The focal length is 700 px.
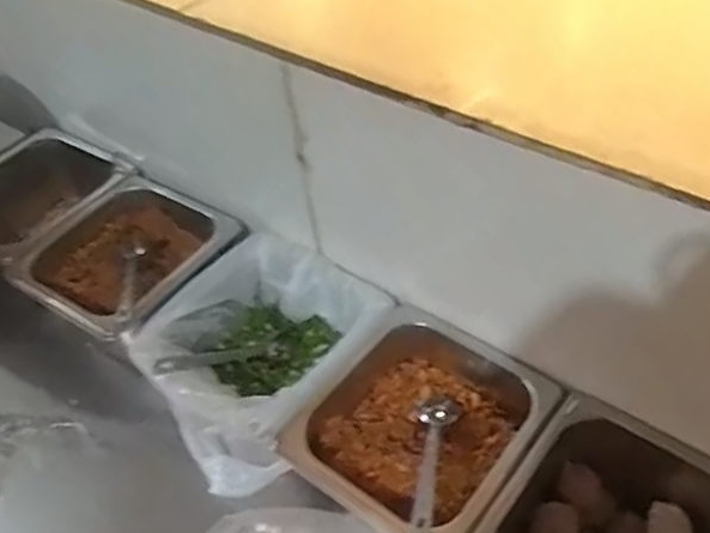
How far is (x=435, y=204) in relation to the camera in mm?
645

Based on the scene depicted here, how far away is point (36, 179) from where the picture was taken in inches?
33.36

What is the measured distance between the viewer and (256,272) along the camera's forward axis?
66.3cm

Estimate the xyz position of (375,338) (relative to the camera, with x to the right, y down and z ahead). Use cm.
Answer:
(1.7, 6.0, 57.8)

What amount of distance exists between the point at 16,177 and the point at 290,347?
1.338 feet

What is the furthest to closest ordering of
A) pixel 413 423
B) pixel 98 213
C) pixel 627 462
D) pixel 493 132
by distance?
pixel 98 213
pixel 413 423
pixel 627 462
pixel 493 132

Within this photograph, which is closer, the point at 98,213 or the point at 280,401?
the point at 280,401

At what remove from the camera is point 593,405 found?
1.712ft

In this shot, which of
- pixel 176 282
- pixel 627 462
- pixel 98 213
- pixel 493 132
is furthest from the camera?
pixel 98 213

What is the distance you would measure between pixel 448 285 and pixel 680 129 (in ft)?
1.015

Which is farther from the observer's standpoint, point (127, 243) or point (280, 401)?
point (127, 243)

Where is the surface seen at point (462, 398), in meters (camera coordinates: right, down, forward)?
(0.092, 0.112, 0.588)

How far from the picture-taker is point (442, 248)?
2.198ft

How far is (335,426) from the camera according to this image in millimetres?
550

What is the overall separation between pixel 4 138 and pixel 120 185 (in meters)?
0.205

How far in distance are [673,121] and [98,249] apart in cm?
55.1

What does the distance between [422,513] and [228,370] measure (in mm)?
243

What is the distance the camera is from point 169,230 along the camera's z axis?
0.764 metres

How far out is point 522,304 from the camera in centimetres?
67.9

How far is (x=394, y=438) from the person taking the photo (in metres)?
0.576

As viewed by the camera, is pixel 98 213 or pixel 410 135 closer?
pixel 410 135

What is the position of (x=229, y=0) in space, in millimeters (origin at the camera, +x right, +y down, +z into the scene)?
(-103, -218, 592)

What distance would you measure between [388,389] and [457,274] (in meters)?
0.149
